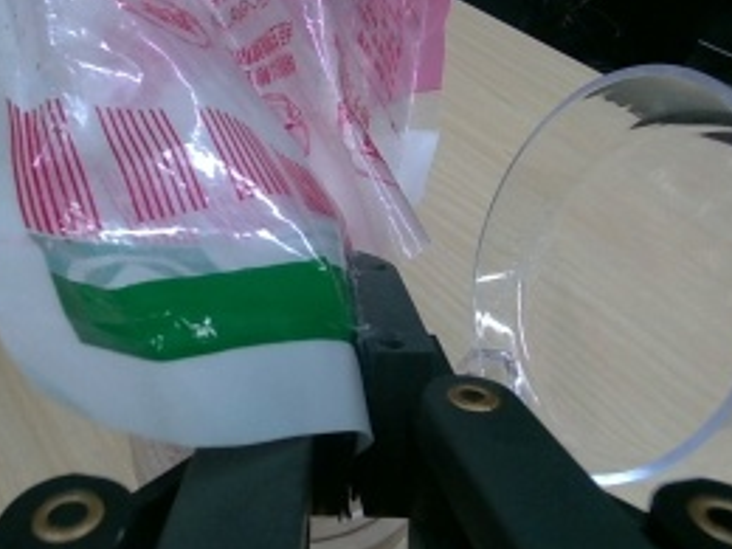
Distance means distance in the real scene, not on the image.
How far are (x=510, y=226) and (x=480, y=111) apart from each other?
317 millimetres

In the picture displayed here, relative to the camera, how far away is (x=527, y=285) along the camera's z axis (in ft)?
0.537

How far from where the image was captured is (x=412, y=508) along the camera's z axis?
0.081 metres

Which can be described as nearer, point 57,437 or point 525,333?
point 525,333

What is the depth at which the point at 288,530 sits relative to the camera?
0.179 ft

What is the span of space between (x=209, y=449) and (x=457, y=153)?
368 mm

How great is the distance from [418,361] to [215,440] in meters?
0.030

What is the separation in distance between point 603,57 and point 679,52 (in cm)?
33.8

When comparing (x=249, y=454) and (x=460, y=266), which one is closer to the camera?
(x=249, y=454)

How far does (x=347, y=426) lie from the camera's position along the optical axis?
0.073 meters

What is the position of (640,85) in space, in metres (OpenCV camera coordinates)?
(0.052, -0.037, 0.125)

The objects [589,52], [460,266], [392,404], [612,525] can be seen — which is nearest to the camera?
[612,525]

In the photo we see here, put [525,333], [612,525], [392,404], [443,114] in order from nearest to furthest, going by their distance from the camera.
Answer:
1. [612,525]
2. [392,404]
3. [525,333]
4. [443,114]

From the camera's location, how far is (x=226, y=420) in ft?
0.217

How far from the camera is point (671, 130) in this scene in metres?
0.136

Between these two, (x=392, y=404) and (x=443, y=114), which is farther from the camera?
(x=443, y=114)

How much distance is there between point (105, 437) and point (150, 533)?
0.193 metres

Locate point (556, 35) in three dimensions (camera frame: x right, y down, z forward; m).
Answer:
(0.549, -0.704, 1.868)

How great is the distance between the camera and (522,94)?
48.4 cm

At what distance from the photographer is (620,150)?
14.5cm

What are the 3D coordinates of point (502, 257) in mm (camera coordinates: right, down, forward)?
(34, -4, 161)

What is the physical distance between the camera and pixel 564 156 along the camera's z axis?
14.8 centimetres
